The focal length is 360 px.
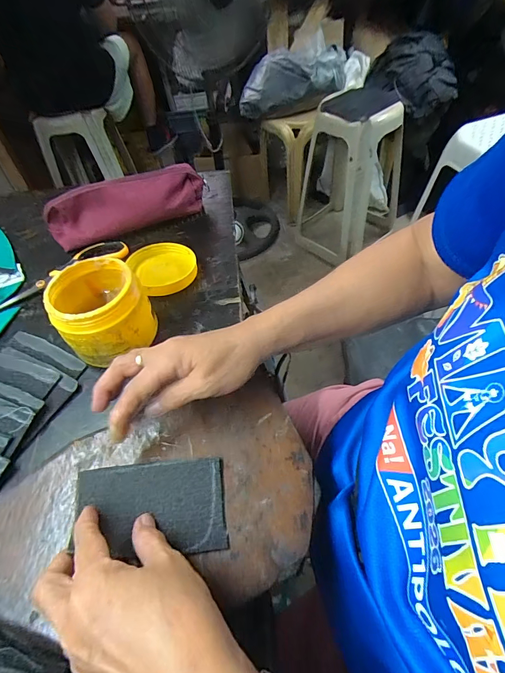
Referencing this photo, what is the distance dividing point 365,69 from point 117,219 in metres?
1.369

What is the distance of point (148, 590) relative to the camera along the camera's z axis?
196mm

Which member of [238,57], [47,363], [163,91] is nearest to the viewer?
[47,363]

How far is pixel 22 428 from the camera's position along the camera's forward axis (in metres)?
0.346

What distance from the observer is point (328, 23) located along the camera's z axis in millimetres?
1393

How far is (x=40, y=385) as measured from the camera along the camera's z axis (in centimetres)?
37.4

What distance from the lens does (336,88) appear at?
54.39 inches

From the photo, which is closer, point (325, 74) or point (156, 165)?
point (325, 74)

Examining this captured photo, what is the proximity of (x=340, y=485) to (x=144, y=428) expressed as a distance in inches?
7.20

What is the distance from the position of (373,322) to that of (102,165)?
1844 mm

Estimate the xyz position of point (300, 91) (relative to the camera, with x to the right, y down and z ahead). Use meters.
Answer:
(0.176, -0.899, 1.325)

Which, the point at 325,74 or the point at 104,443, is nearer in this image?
the point at 104,443

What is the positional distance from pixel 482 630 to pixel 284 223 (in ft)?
5.615

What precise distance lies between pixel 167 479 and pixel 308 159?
132.4cm

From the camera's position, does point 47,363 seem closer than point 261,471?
No

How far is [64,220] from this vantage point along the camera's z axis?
525 mm

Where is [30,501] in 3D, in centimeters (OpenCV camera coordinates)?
(-18.4, 13.7, 29.9)

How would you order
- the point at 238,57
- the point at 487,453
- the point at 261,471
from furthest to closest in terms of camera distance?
1. the point at 238,57
2. the point at 261,471
3. the point at 487,453

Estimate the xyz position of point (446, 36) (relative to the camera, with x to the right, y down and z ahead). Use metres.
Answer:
(0.696, -1.078, 1.299)

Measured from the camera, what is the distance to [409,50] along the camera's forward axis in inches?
49.97

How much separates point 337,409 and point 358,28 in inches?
61.20

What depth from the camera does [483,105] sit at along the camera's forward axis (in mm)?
1453

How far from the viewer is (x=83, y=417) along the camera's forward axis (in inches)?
14.54
